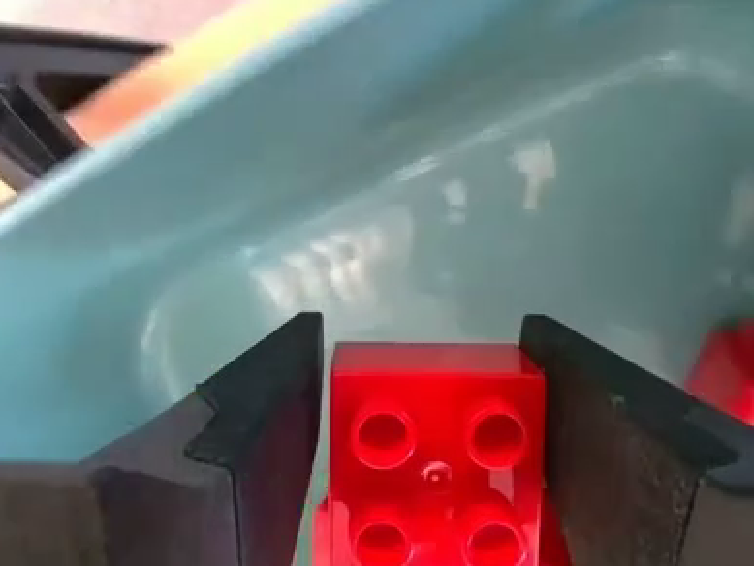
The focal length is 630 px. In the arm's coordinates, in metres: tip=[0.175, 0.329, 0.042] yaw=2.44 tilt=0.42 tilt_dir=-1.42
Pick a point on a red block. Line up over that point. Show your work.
Red block: pixel (435, 458)
Where the gripper would land: (422, 348)
Offset right in the image: about 0.008 m
Offset up in the image: about -0.011 m
Image right, in the arm's axes = (cos(yaw), sin(yaw)) = (cos(2.44), sin(2.44)) = (-0.764, 0.645)
Image up, in the arm's axes = (-sin(yaw), cos(yaw)) = (-0.645, -0.764)
Move = offset right * image right + offset up * image up = 0.008 * (-0.764, 0.645) + (-0.011) * (-0.645, -0.764) = (0.001, 0.014) m
Goal = tip + move = (0.175, 0.329) + (0.001, 0.014) = (0.176, 0.343) m
Length of the move = sqrt(0.001^2 + 0.014^2) = 0.014 m
Already lined up (within 0.02 m)? 0.014 < 0.02, so yes
